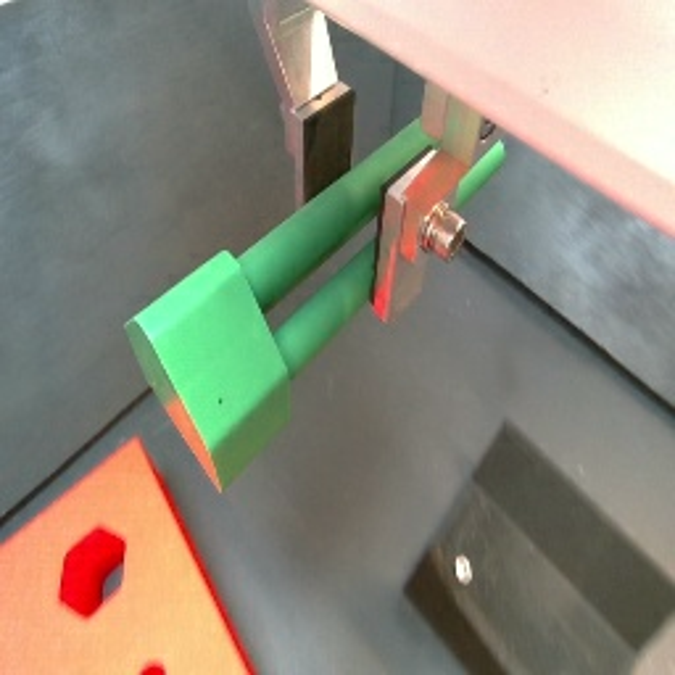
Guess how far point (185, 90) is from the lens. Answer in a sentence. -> From where the picture was taken, point (185, 90) is about 320 mm away.
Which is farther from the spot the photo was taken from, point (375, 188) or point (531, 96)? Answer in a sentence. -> Of point (375, 188) and point (531, 96), the more remote from the camera is point (375, 188).
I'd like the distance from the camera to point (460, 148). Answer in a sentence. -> The camera is separated from point (460, 148) by 122 mm.
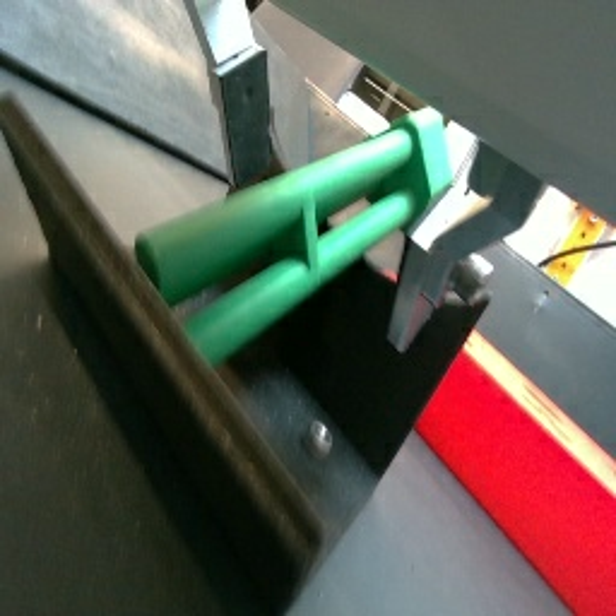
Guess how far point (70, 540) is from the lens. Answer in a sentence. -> From where the picture was taken, point (70, 540) is about 73 mm away.
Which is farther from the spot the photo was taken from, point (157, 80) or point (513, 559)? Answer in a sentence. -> Of point (157, 80) and point (513, 559), the more remote from the camera is point (157, 80).
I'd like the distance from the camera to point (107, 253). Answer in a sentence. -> The camera is separated from point (107, 253) by 78 mm.
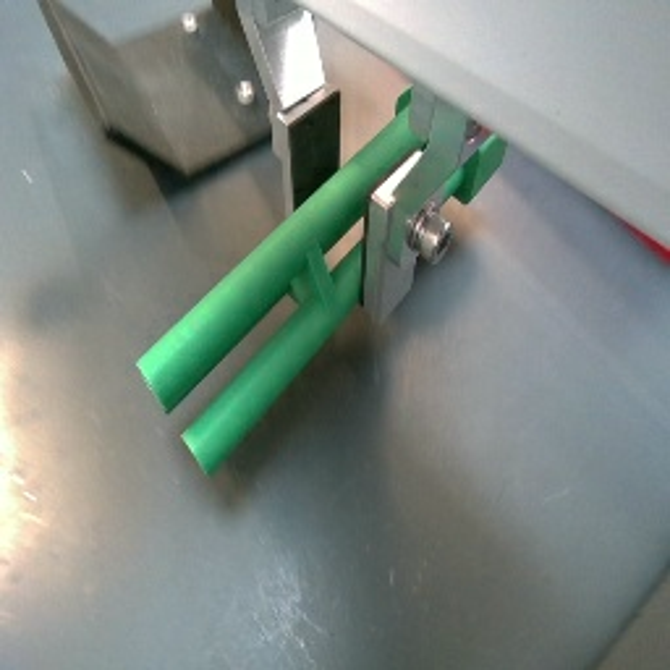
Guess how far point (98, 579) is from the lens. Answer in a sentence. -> From where the picture was taken, point (98, 579) is about 122 mm away.
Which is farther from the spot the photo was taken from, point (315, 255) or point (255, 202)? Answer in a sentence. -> Of point (315, 255) and point (255, 202), the more remote from the camera is point (255, 202).
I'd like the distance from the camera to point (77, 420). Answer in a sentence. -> The camera is separated from point (77, 420) by 145 mm.
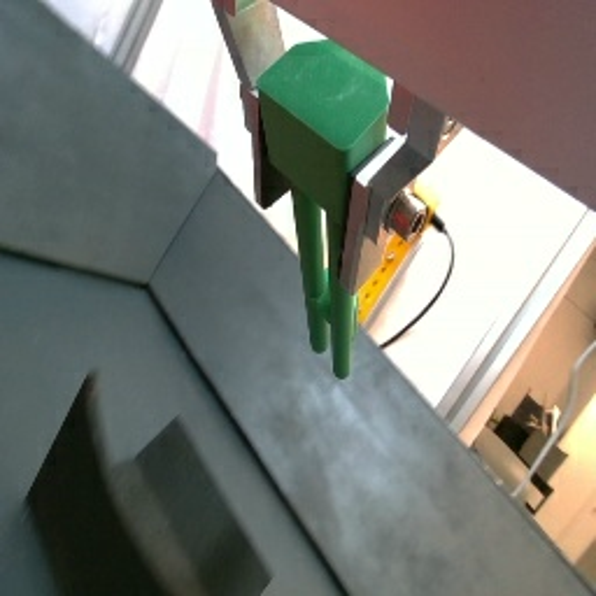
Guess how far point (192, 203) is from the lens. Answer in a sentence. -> From where the picture was taken, point (192, 203) is about 578 mm away.
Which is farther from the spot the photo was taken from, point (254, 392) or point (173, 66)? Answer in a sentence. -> Of point (254, 392) and point (173, 66), the more remote from the camera is point (173, 66).
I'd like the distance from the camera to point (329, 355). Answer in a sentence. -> The camera is separated from point (329, 355) by 476 mm.
